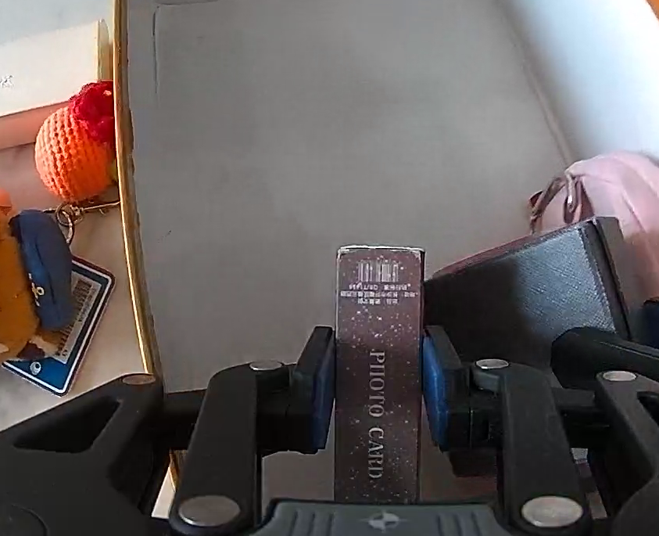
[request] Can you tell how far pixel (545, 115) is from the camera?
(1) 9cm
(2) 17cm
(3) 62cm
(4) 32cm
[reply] 4
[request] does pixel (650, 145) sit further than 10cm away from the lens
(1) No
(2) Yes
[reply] 2
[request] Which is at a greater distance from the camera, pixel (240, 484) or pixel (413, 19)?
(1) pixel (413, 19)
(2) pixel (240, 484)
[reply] 1
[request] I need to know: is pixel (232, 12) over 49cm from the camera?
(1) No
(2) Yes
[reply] 1
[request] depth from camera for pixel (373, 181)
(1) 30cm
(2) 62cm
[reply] 1
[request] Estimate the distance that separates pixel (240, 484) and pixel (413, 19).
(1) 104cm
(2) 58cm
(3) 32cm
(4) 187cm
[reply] 3
